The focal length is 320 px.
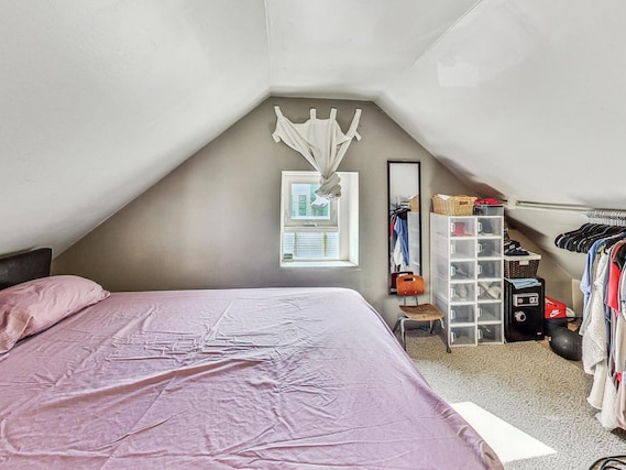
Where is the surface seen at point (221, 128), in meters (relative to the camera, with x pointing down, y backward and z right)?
(-0.95, -2.91, -0.81)

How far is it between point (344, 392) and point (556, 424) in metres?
1.65

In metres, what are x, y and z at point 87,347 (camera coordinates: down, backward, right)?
(0.56, -1.66, -1.13)

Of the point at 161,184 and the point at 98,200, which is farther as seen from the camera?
the point at 161,184

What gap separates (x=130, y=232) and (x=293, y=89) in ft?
6.46

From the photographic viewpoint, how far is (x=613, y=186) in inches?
75.8

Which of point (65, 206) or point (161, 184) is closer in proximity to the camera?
point (65, 206)

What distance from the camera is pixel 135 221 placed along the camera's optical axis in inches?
119

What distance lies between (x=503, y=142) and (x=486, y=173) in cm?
64

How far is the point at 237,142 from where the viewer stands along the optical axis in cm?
310

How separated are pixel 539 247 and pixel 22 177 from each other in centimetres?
421

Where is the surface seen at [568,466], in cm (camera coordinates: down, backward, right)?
(118, -162, 130)

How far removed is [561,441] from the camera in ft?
5.86

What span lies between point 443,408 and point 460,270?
7.78ft

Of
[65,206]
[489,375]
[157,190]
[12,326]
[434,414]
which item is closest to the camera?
[434,414]

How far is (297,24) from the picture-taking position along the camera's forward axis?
5.85 feet

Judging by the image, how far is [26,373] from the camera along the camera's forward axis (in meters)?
1.39

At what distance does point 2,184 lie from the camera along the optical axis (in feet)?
4.75

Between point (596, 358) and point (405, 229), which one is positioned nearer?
point (596, 358)

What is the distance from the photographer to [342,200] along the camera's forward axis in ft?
11.3

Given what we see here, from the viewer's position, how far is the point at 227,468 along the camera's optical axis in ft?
2.84

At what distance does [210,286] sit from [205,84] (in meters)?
1.86

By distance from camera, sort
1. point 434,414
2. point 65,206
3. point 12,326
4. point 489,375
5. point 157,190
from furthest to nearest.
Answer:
point 157,190 > point 489,375 > point 65,206 > point 12,326 > point 434,414
